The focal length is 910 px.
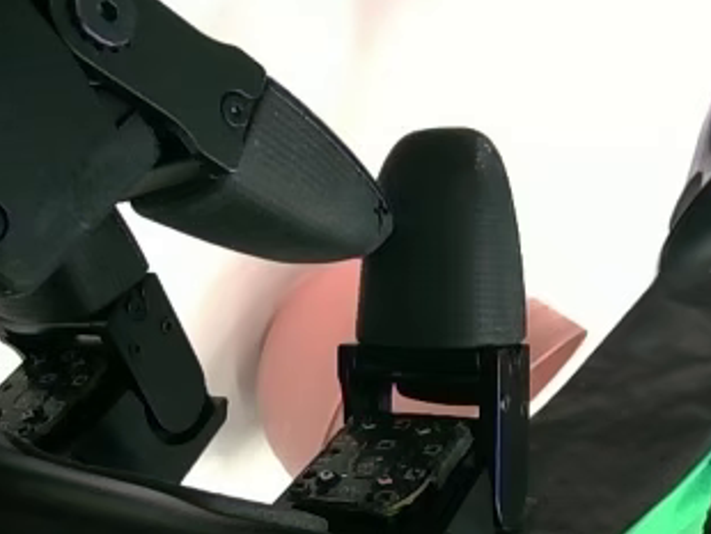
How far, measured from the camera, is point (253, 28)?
293mm

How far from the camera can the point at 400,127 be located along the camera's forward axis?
0.39m

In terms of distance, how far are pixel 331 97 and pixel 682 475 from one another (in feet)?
2.54

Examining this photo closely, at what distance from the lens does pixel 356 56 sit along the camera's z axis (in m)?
0.34

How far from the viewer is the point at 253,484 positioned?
43.0 centimetres

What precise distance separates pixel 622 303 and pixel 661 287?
306 millimetres

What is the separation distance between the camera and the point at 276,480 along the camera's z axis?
44.6 cm

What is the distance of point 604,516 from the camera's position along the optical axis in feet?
3.04

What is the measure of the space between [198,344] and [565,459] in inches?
27.98

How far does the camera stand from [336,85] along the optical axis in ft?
1.11

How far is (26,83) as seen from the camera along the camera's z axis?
0.265 ft

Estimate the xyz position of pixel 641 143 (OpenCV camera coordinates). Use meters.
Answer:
(0.203, -0.088, 0.644)

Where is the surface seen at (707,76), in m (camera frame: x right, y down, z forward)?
(0.269, -0.145, 0.690)

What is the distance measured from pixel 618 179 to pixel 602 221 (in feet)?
0.11

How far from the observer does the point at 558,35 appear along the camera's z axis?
18.25 inches

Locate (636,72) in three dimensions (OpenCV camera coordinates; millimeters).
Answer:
(176, -121, 569)

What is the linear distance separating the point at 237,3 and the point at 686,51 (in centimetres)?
43.6

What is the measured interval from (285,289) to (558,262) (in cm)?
30.4

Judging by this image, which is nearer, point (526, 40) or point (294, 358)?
point (294, 358)

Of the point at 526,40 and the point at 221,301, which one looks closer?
the point at 221,301
